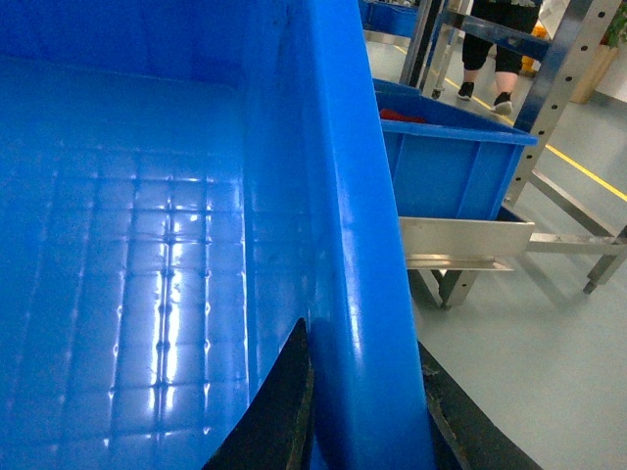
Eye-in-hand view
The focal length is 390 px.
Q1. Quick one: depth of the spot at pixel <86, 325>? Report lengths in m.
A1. 0.208 m

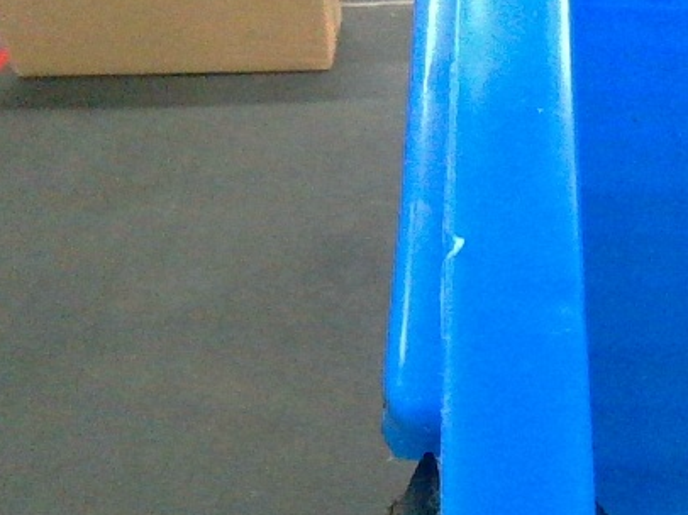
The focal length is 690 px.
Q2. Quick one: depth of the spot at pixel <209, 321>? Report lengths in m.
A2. 0.563 m

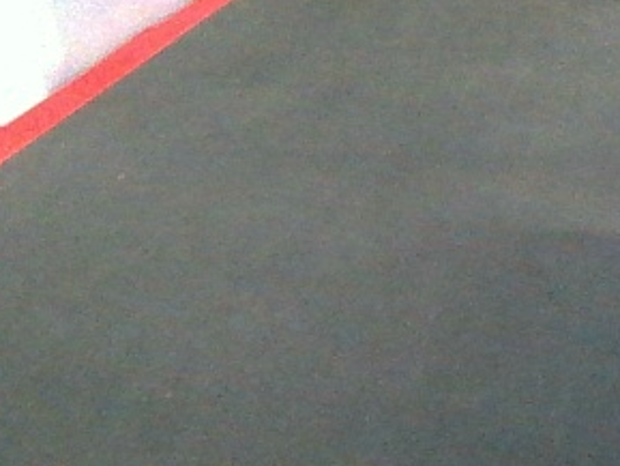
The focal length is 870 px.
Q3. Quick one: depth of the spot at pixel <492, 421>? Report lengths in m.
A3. 0.408 m

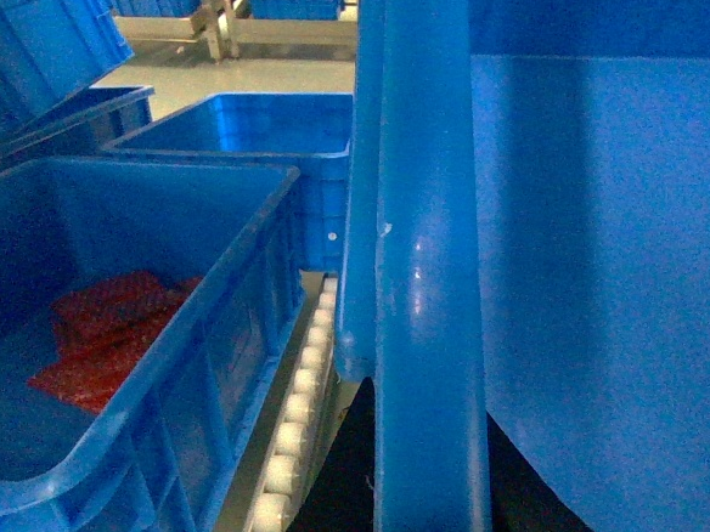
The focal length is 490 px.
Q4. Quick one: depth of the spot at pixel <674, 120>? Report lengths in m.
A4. 0.270 m

